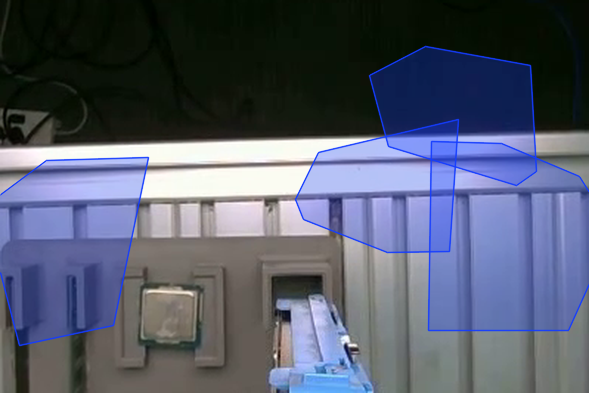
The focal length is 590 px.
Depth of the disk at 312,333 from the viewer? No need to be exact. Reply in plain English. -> About 19 centimeters.
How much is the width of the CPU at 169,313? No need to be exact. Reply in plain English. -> About 4 centimeters.
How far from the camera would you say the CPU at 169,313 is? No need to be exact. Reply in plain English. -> 34 centimeters or so.
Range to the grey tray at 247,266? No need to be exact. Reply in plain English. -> It's 35 centimeters away.
